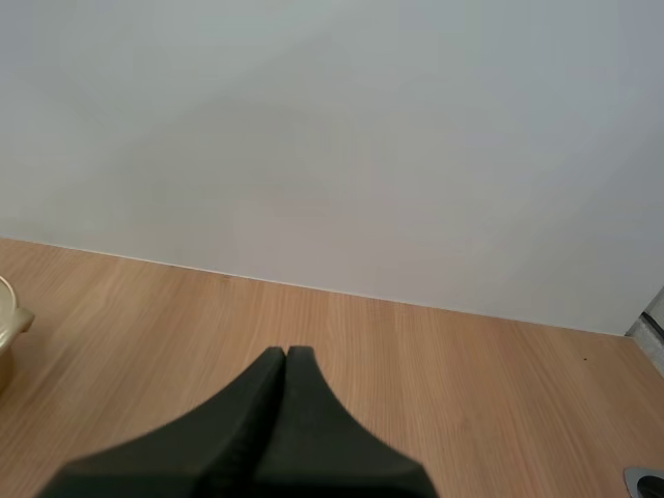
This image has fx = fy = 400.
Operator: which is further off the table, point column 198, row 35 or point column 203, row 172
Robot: point column 198, row 35
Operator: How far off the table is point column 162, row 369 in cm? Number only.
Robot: 0.0
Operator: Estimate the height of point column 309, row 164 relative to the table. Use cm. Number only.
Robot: 16.5
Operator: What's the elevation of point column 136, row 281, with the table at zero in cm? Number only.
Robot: 0.0
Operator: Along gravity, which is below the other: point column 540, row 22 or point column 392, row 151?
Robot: point column 392, row 151
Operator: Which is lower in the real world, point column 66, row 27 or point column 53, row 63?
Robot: point column 53, row 63
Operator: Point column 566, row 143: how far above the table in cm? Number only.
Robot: 23.4
